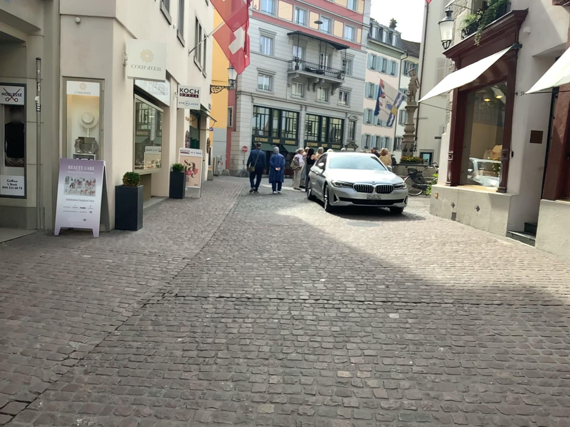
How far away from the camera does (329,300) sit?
171 inches

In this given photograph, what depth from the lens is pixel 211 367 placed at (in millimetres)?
3018

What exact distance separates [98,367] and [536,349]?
2.93 meters

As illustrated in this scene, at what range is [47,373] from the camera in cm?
290

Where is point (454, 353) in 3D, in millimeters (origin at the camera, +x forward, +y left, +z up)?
(3197, -1163, -937)

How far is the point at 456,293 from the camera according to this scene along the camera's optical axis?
15.0ft

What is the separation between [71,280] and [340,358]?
3.01 metres

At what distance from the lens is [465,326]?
12.1 ft

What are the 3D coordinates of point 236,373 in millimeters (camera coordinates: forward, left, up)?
(2926, 272, -981)

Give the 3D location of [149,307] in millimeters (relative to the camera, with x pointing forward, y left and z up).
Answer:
(4137, 1136, -808)

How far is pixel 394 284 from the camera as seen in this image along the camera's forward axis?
15.9 ft

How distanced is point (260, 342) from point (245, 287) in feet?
4.59

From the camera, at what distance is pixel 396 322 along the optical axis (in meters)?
3.78

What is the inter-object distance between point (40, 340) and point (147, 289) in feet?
4.37

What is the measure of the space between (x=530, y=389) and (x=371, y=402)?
95 centimetres

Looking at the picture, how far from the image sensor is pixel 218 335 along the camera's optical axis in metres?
3.52

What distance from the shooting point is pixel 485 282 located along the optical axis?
16.4 ft
